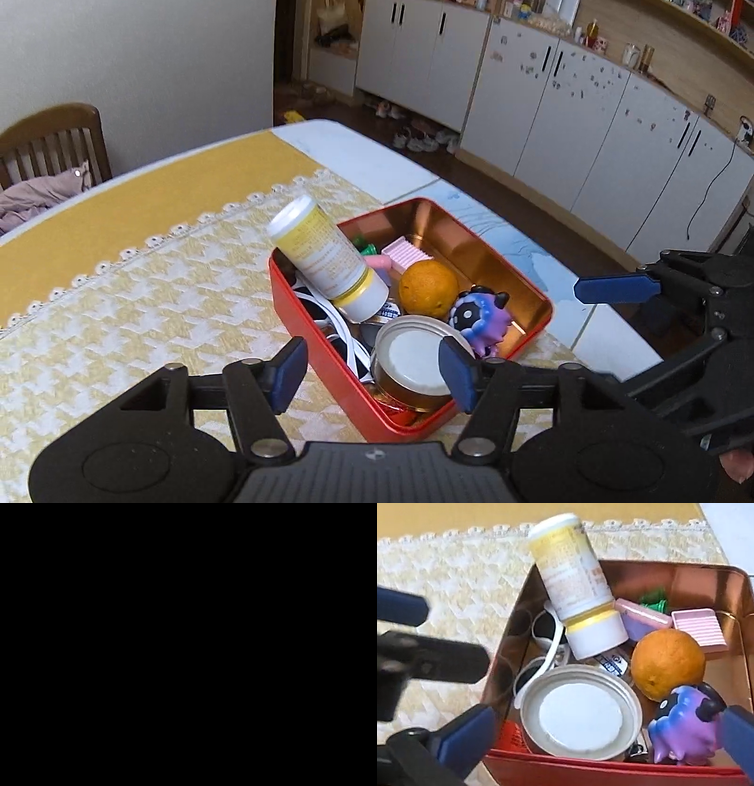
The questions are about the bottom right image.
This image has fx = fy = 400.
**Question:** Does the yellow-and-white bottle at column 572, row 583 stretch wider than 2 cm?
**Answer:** Yes.

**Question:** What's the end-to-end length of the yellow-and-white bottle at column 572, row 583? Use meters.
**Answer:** About 0.107 m.

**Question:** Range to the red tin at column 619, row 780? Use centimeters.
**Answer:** About 21.2 cm.

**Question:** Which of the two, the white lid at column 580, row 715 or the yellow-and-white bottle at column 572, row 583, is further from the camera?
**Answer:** The yellow-and-white bottle.

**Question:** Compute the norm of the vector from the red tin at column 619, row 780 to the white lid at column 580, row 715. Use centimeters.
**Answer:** About 5.1 cm.

